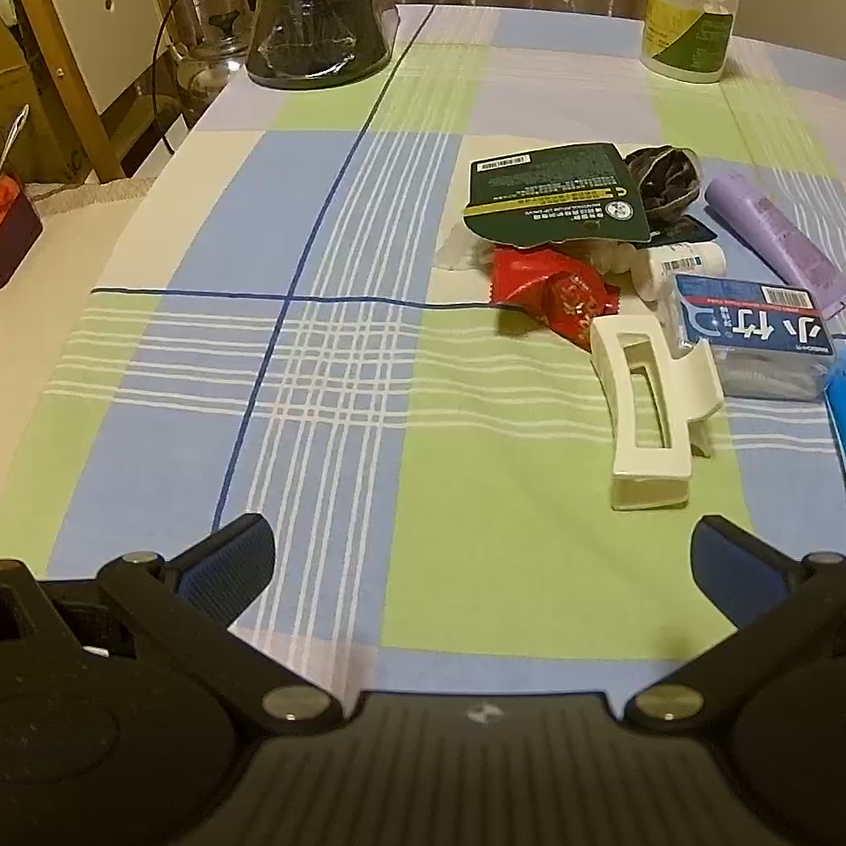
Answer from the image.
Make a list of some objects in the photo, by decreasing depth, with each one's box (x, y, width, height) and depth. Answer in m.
1. dark green packet: [464, 143, 187, 105]; 0.327 m
2. red candy wrapper: [490, 246, 129, 105]; 0.295 m
3. white plastic clip: [591, 315, 132, 195]; 0.250 m

